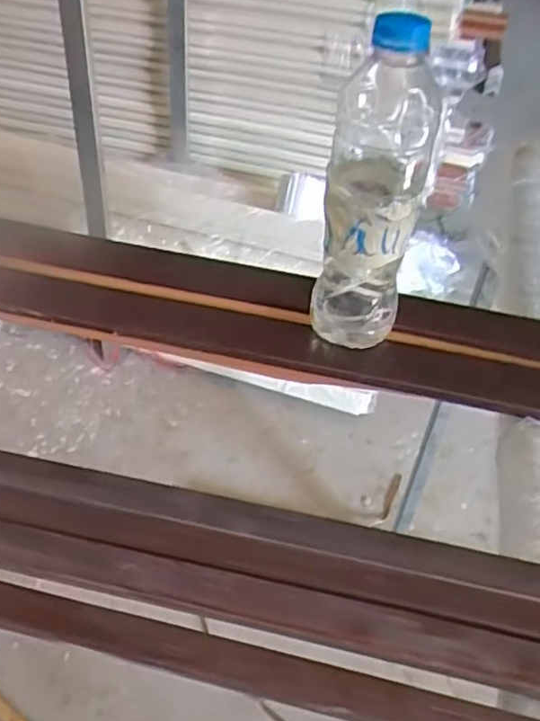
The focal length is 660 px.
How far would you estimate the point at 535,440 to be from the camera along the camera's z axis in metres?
0.433

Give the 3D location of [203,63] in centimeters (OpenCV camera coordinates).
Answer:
(-16.0, -71.3, 160.7)

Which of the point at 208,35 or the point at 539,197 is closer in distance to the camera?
the point at 539,197

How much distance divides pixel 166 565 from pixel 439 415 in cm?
74.8

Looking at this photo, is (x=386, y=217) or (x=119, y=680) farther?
(x=119, y=680)

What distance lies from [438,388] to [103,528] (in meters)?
0.238

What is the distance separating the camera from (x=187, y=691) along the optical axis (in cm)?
117.2

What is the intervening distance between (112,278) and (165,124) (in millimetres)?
1374

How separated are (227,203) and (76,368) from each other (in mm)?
583

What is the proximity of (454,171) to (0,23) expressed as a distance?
4.490 feet

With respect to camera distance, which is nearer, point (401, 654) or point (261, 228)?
point (401, 654)

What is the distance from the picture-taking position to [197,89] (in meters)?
1.667

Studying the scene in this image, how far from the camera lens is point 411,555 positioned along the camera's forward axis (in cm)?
36.4

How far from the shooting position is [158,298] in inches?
20.99

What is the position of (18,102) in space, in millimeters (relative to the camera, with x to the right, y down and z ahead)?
(-698, -714, 1849)

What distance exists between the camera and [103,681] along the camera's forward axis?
118.8 centimetres

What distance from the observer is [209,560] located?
357 mm

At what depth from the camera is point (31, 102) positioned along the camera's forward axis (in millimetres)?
1845

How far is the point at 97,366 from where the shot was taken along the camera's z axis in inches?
68.60

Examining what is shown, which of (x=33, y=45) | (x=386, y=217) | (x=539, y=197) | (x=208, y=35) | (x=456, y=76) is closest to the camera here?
(x=386, y=217)

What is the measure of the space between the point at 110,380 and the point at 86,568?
1419mm

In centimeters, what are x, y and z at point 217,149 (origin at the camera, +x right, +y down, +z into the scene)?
(-14.3, -57.6, 182.1)

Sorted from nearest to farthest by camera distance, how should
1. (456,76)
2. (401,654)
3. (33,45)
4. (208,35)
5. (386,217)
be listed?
1. (401,654)
2. (386,217)
3. (208,35)
4. (33,45)
5. (456,76)
